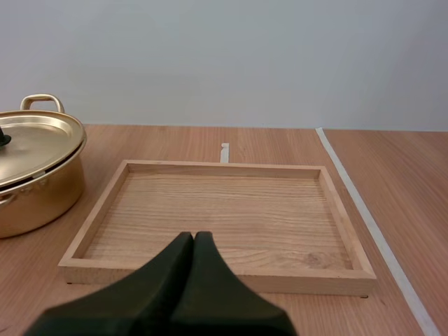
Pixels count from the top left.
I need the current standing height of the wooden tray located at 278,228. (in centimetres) 2.3 centimeters
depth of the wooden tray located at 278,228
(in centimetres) 27.7 centimeters
